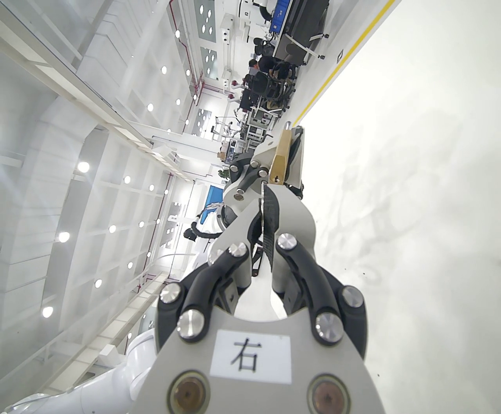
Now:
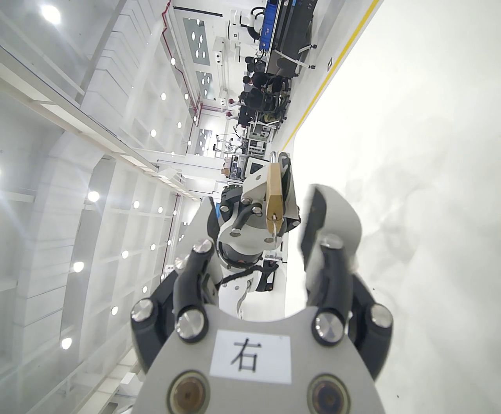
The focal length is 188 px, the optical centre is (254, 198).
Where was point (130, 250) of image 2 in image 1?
[117, 225]
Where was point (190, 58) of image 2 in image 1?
[196, 33]
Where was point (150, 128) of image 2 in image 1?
[147, 102]
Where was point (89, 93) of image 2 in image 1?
[86, 58]
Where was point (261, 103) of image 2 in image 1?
[265, 89]
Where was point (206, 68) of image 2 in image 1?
[211, 44]
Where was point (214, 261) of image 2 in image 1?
moved
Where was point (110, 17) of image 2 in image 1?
out of view
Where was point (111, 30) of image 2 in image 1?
out of view
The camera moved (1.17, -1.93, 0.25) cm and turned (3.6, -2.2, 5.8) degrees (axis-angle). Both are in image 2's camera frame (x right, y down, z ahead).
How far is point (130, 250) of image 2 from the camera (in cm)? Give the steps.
Same point in image 1: (117, 225)
Lens distortion: too large to triangulate
Estimated depth ≈ 542.3 cm
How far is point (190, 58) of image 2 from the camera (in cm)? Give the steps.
Same point in image 1: (196, 33)
Lens distortion: too large to triangulate
Estimated depth ≈ 604.2 cm
